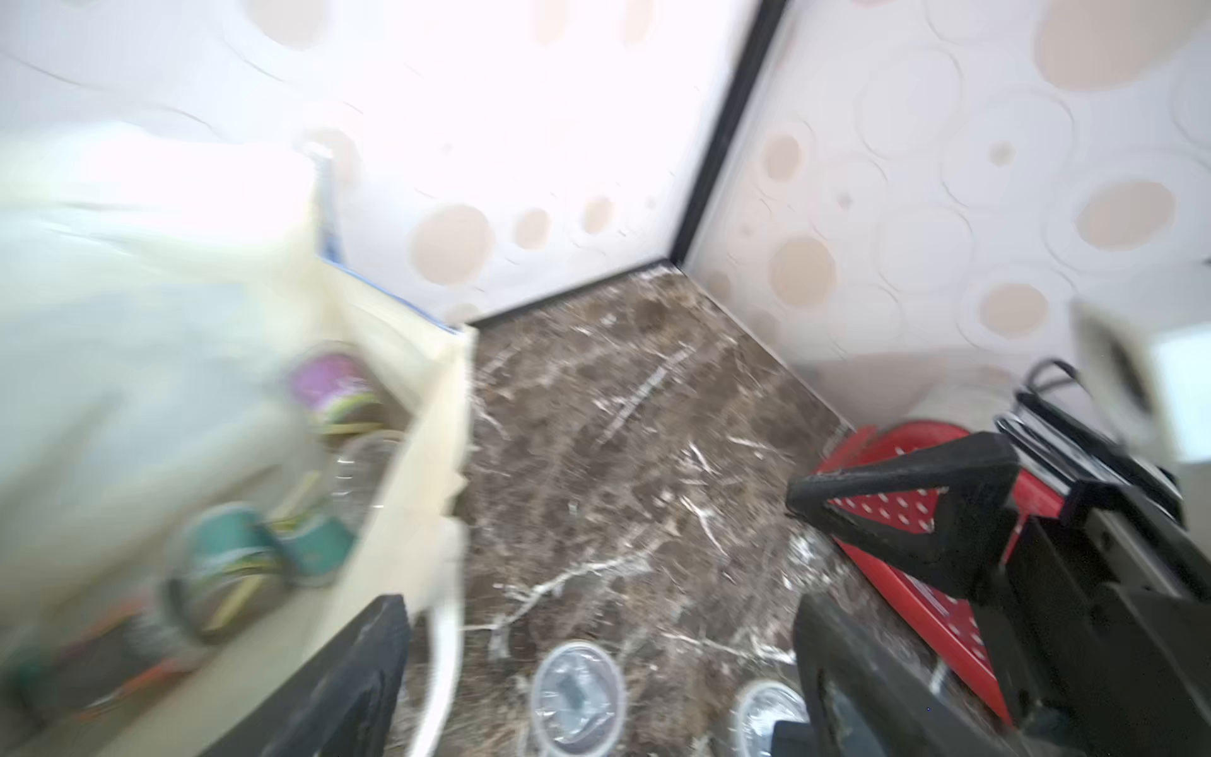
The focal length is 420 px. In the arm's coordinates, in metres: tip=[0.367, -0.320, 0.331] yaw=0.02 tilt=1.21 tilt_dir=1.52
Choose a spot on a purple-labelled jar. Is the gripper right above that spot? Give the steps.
Purple-labelled jar: at (328, 385)
Spot straight below the gripper: (522, 735)
Gap right in the image ≈ -0.189 m
Gap up in the image ≈ 0.201 m
Image right, in the arm's axes = (cos(yaw), sin(yaw)) = (cos(0.02), sin(0.02)) = (1.000, 0.020)
Image up, in the arm's axes = (-sin(yaw), cos(yaw)) = (-0.020, 1.000)
Move = gap right * image right + gap up * image up = -0.189 * (1.000, 0.020) + 0.201 * (-0.020, 1.000) = (-0.193, 0.197) m
New position = tip + move = (0.367, -0.320) + (-0.193, 0.197) = (0.174, -0.123) m
Distance to move = sqrt((-0.193)^2 + 0.197^2) = 0.276 m
Lined up (within 0.02 m)? 0.276 >= 0.02, so no
